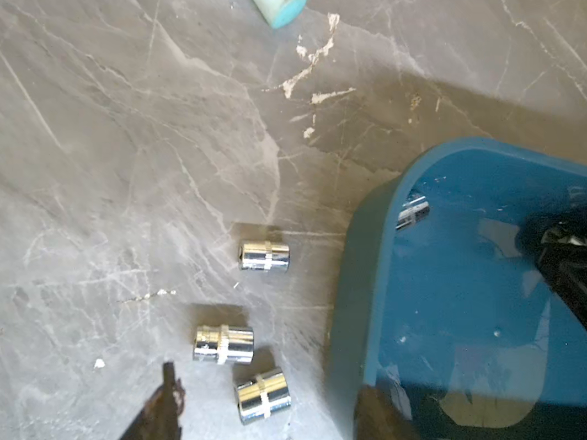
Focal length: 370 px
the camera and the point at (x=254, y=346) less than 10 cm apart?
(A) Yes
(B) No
(B) No
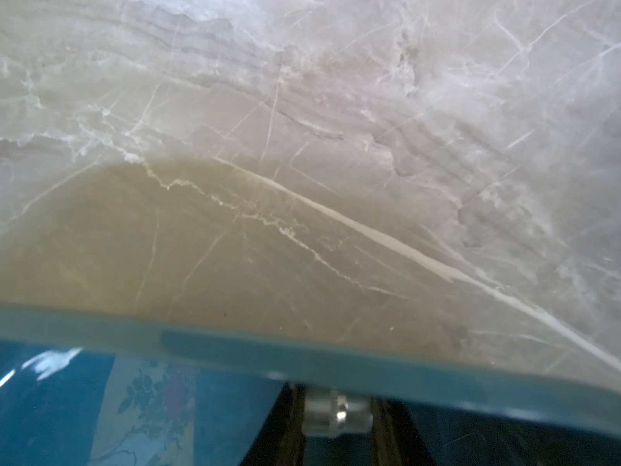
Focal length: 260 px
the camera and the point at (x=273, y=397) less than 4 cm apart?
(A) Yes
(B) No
(B) No
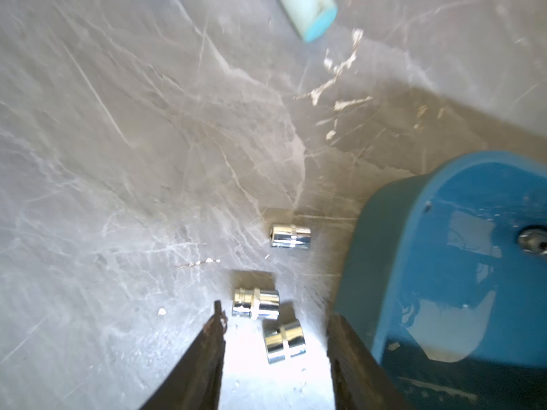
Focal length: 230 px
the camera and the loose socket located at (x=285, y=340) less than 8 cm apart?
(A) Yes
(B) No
(B) No
